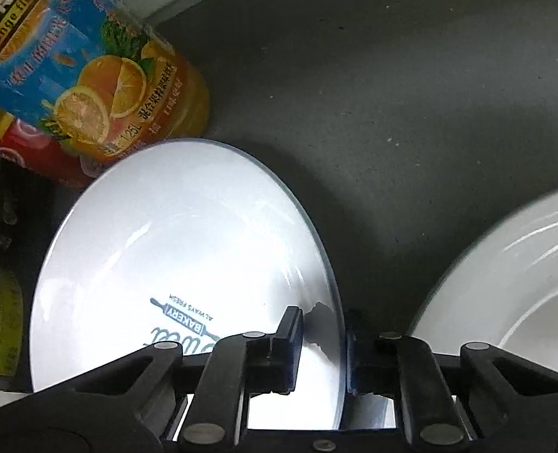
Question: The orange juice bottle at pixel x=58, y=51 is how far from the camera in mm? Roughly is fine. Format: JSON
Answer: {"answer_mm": 141}

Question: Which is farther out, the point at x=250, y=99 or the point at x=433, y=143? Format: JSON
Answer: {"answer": "point at x=250, y=99"}

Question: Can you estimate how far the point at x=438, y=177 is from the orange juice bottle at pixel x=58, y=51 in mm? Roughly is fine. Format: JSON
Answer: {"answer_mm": 173}

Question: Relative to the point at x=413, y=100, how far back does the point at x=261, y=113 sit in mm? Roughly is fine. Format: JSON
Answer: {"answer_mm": 40}

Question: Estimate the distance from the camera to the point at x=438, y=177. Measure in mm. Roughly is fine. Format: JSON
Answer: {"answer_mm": 163}

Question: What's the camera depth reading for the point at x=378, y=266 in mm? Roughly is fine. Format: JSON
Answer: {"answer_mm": 164}

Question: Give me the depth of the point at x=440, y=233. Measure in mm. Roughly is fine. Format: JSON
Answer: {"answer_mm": 156}

